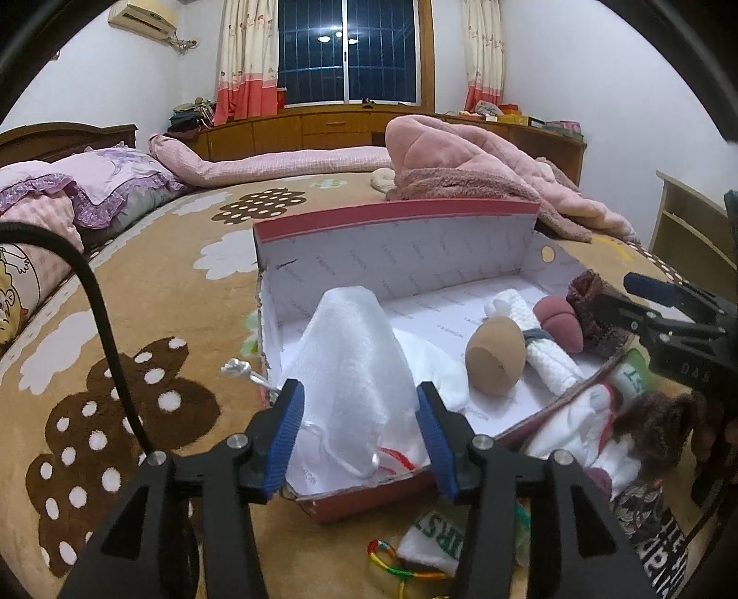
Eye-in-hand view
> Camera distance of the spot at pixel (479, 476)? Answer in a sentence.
The camera sees the spot at pixel (479, 476) at a depth of 2.4 inches.
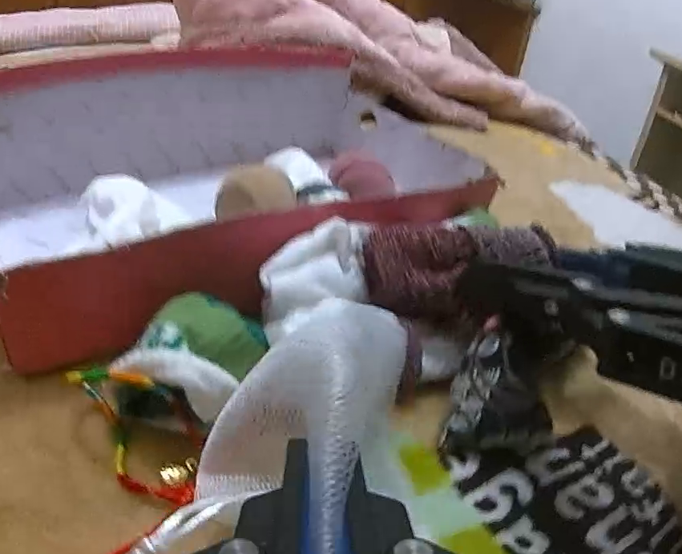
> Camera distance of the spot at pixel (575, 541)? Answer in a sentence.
The camera sees the spot at pixel (575, 541) at a depth of 5.7 inches.
